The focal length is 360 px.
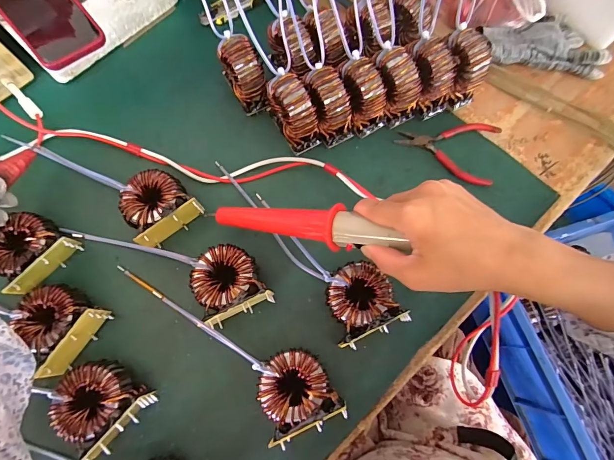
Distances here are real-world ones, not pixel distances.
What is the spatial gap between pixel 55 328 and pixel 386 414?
1.390ft

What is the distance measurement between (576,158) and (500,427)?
1.189ft

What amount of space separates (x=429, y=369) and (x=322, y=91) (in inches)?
15.00

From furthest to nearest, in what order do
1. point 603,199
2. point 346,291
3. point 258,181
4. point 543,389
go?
1. point 603,199
2. point 543,389
3. point 258,181
4. point 346,291

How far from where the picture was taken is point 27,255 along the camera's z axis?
14.68 inches

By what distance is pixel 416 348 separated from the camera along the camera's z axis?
0.378m

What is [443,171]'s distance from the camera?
0.428 meters

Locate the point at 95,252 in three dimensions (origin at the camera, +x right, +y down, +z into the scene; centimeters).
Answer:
(-24.5, 2.6, 41.3)

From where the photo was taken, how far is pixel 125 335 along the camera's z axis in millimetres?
384

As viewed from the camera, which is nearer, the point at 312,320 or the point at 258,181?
the point at 312,320

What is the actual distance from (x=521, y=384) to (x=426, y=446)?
17.07 inches

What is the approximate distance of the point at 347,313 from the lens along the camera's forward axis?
0.354 m

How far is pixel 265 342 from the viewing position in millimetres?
380

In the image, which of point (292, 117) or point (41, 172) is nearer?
point (292, 117)

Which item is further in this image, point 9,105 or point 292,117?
point 9,105

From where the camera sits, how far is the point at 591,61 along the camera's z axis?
1.454ft

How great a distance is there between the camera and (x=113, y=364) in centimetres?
36.2

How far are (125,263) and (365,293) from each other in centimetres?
26.9

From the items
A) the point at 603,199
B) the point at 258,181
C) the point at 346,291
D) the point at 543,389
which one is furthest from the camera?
the point at 603,199

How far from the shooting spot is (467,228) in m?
0.241

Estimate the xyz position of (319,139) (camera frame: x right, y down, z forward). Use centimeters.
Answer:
(1.5, -11.1, 43.2)

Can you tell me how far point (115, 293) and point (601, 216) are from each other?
2.691 ft

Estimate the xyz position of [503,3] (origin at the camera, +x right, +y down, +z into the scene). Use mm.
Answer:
(245, -282, 441)
